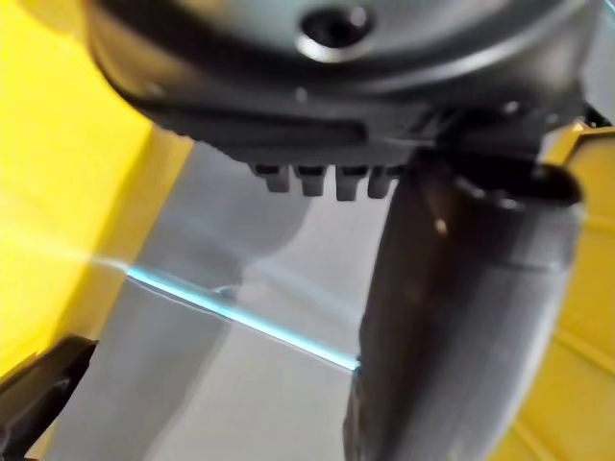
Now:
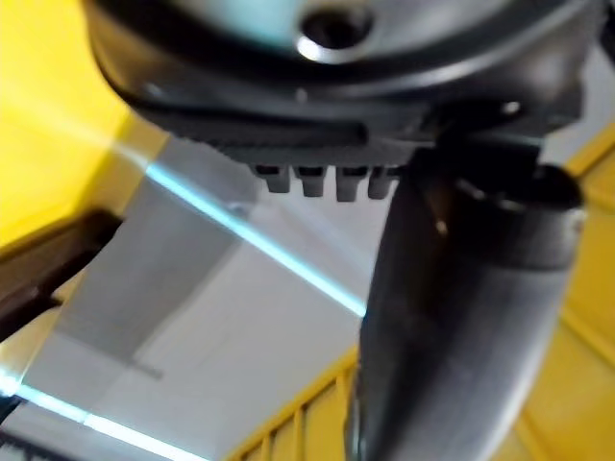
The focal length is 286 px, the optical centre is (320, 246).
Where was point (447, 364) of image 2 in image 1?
on the gripper
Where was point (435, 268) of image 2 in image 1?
on the gripper
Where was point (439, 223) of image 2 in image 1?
on the gripper
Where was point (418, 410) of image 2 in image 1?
on the gripper
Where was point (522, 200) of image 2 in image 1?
on the gripper
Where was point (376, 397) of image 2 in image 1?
on the gripper
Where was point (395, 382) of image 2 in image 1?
on the gripper
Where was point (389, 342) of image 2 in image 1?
on the gripper
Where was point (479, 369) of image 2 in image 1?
on the gripper
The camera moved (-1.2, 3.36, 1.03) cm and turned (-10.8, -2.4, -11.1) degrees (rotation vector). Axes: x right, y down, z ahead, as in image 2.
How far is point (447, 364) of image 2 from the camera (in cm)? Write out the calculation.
Match in image 1: it moves with the camera, so can't triangulate
Depth by eye ≈ 5.1 cm
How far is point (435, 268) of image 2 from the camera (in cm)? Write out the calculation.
Match in image 1: it moves with the camera, so can't triangulate
Depth by eye ≈ 4.8 cm
